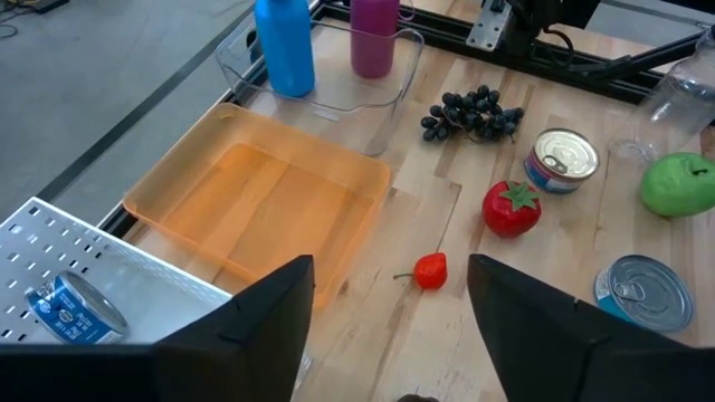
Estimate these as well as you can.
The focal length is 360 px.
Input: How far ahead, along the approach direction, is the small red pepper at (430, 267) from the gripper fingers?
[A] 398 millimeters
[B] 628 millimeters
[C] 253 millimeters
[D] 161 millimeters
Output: [C]
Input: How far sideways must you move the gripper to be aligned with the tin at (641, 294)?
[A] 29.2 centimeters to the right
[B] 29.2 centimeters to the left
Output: [A]
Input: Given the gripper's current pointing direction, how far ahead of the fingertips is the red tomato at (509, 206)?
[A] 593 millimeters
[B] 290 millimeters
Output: [B]
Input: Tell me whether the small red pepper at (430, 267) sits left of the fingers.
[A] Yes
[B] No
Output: [B]
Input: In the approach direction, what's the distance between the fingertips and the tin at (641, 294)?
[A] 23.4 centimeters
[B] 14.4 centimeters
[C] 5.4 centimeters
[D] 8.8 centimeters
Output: [A]
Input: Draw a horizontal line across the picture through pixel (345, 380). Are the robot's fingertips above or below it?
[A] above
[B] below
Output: [A]
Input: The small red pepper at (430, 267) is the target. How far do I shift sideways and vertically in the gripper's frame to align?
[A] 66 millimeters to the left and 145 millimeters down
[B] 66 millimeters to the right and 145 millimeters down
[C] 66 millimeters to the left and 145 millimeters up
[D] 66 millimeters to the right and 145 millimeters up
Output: [B]
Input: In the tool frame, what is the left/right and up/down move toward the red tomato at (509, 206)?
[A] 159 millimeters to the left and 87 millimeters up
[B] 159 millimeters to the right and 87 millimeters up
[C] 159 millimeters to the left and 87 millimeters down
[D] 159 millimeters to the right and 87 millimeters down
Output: [D]
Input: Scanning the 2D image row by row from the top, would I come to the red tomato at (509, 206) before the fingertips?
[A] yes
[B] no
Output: [A]
